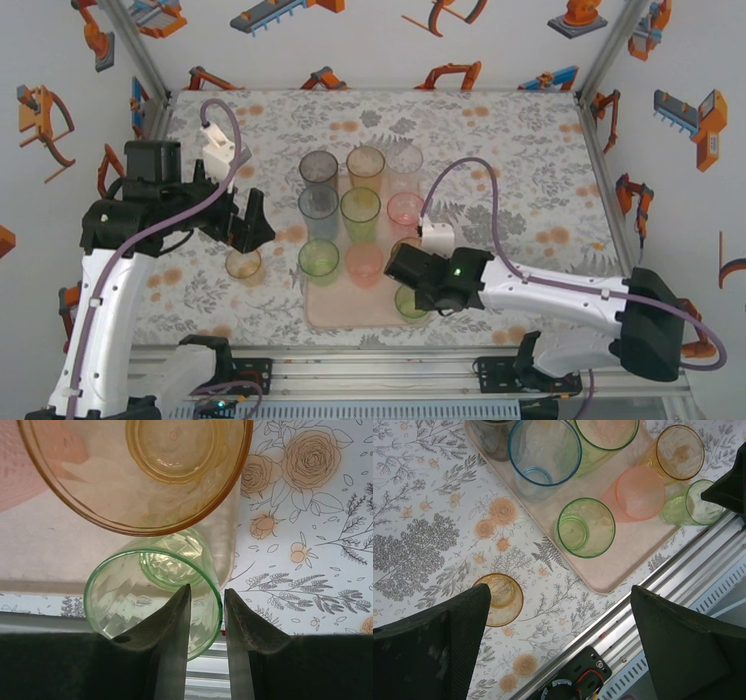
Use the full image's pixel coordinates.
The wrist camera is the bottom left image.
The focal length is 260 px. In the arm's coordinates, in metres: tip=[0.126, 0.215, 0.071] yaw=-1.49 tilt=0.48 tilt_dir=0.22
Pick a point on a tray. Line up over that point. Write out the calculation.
Tray: pixel (57, 558)
Where the gripper would land: (213, 556)
Error right in the image ≈ -0.128 m
Error up in the image ≈ -0.007 m
Image right, in the arm's axes = (cos(yaw), sin(yaw)) = (cos(-1.49), sin(-1.49)) = (0.081, -0.997)
Image up, in the arm's axes = (-sin(yaw), cos(yaw)) = (0.997, 0.081)
Move = error right * image right + error up * image up = -0.128 * (0.081, -0.997) + (-0.007) * (0.997, 0.081) = (-0.017, 0.127) m
Goal = tip + move = (0.126, 0.215) + (-0.017, 0.127) = (0.109, 0.342) m
Distance to move = sqrt((-0.017)^2 + 0.127^2) = 0.128 m
Already lined up (within 0.02 m)? 0.128 >= 0.02, so no
